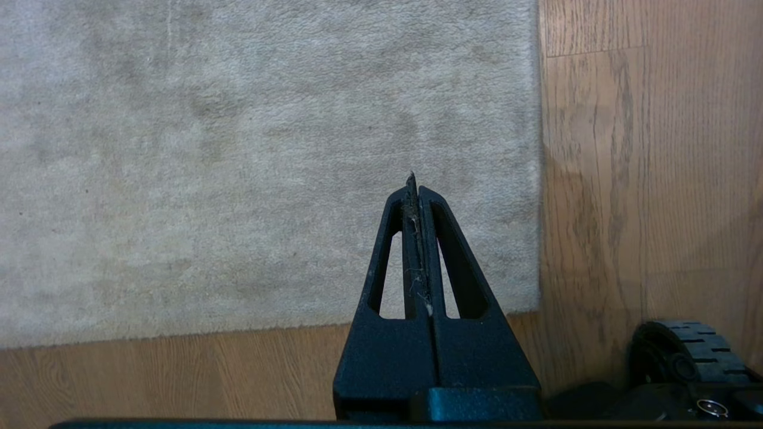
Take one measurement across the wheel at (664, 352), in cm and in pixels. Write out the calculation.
Actual size ≈ 12.1 cm
Edge pixels: (628, 354), (731, 351)
Apparent size = √((731 - 628)² + (354 - 351)²) = 103 px
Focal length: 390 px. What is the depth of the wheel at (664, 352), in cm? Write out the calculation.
Distance from the camera = focal length · actual size / apparent size = 390 · 12.1 / 103 = 45.8 cm
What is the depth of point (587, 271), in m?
0.531
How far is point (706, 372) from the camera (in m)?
0.415
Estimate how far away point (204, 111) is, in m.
0.520
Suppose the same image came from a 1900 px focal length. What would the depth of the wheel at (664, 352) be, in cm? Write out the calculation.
Distance from the camera = focal length · actual size / apparent size = 1900 · 12.1 / 103 = 223.2 cm
